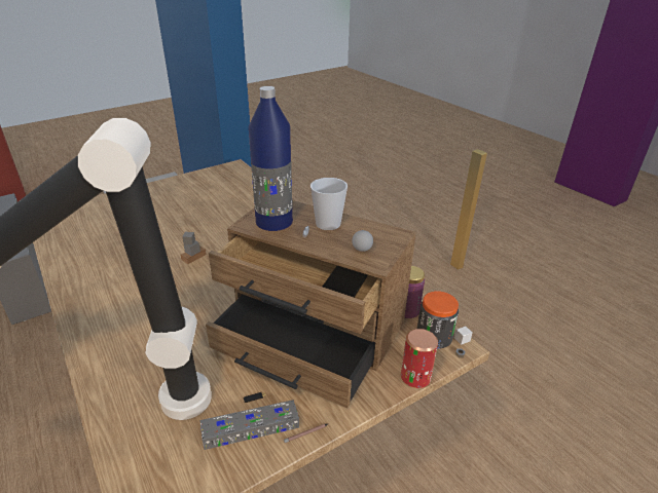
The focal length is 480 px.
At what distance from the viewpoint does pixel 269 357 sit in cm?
105.4

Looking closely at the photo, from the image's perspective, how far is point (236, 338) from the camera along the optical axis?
1.075 metres

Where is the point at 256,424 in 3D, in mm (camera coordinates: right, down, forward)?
(-144, 353, 946)

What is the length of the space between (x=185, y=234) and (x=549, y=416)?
1.448 m

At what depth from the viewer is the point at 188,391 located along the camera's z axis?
97.8 cm

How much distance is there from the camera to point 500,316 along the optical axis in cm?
226.7

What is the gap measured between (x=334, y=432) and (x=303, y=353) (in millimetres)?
214

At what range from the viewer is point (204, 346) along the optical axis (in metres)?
1.162

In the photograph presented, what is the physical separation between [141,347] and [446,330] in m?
0.733

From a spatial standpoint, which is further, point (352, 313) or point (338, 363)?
point (338, 363)

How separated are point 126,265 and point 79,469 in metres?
0.743

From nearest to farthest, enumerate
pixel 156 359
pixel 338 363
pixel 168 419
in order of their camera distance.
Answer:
pixel 156 359 → pixel 168 419 → pixel 338 363

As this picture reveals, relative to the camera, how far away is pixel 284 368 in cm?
104.8

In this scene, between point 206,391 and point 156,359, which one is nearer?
point 156,359

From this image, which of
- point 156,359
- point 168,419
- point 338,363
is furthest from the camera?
point 338,363

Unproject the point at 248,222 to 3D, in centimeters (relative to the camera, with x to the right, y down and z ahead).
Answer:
(-19.2, -5.7, 113.0)

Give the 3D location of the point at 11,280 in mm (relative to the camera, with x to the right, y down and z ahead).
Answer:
(-1400, 153, 2032)

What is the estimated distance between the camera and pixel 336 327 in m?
1.085

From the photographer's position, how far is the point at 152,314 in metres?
0.853

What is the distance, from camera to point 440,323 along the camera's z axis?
1.128m

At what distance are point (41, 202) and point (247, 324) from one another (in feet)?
2.023

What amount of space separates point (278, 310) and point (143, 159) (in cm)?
63.5
